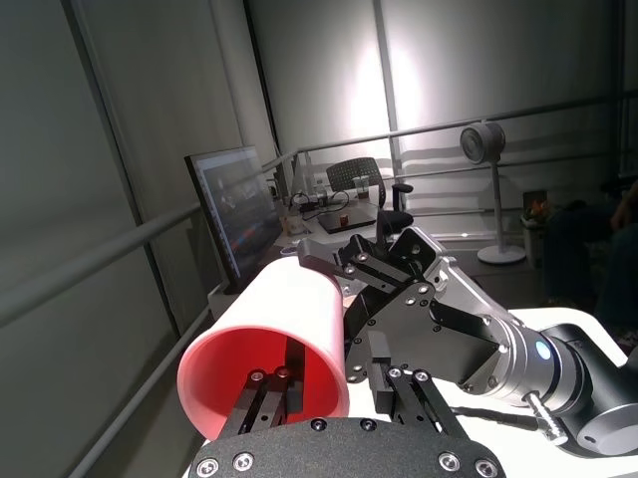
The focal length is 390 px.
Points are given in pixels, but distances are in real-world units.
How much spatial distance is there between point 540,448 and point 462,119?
2.95m

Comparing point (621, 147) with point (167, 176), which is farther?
point (621, 147)

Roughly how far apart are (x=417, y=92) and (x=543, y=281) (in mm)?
1706

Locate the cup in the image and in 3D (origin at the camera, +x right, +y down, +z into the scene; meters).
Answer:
(289, 320), at (-0.010, 0.030, 0.145)

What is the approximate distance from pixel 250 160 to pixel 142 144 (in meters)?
0.40

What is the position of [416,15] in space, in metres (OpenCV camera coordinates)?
(0.737, -1.635, 2.838)

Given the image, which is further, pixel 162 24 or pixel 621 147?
pixel 621 147

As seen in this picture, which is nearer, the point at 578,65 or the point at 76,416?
the point at 76,416

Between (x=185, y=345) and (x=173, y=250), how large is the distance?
480 millimetres

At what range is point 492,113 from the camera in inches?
116.29

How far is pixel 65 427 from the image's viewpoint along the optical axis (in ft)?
3.03

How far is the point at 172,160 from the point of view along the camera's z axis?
5.328 ft

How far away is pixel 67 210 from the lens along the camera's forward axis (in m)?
1.03

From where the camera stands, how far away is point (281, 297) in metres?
0.17

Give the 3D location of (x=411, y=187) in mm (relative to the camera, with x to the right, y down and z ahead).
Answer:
(674, -358, 2753)

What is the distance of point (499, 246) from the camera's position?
9.844 ft

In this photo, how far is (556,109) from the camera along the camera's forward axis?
284.2cm

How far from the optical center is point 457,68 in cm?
290.1
